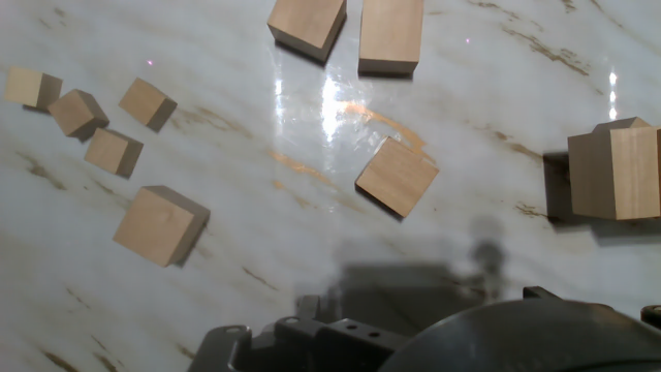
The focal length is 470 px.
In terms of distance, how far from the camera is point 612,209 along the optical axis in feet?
1.031

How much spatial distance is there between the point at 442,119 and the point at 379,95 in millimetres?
61

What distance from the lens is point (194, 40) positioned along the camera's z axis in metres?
0.423

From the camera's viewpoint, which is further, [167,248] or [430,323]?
[430,323]

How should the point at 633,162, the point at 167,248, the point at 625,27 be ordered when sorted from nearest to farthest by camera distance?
1. the point at 633,162
2. the point at 167,248
3. the point at 625,27

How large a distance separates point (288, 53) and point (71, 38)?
0.196 m

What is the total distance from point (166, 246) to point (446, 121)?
265mm

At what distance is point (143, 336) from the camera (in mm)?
429

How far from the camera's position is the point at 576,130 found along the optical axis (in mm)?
424

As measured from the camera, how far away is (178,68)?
42.4 centimetres

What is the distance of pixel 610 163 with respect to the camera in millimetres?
313

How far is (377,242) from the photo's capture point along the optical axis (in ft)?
1.401

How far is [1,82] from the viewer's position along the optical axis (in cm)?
42.4

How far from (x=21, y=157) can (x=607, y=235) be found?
0.538 m

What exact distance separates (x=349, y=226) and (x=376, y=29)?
0.563 ft

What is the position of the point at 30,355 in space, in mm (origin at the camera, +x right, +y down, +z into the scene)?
(-282, 154, 429)

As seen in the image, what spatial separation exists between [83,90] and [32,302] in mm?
199

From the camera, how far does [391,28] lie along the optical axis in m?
0.375

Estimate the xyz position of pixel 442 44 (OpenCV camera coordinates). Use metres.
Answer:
(0.095, -0.129, 0.422)

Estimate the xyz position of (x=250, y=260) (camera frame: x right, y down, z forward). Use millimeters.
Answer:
(-79, 67, 428)

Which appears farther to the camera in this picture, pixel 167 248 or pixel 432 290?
pixel 432 290

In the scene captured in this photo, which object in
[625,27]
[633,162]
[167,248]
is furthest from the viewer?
[625,27]
